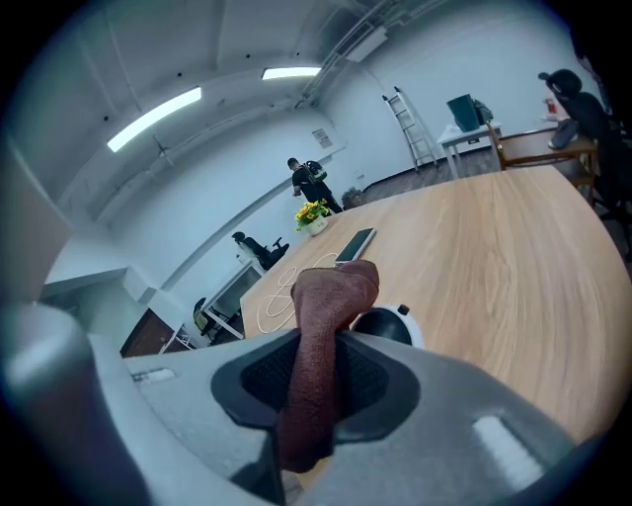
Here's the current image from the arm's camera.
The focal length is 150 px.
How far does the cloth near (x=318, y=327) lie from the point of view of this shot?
0.08 metres

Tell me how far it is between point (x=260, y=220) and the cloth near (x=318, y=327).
2.94 metres

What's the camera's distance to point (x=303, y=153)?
3.10 metres

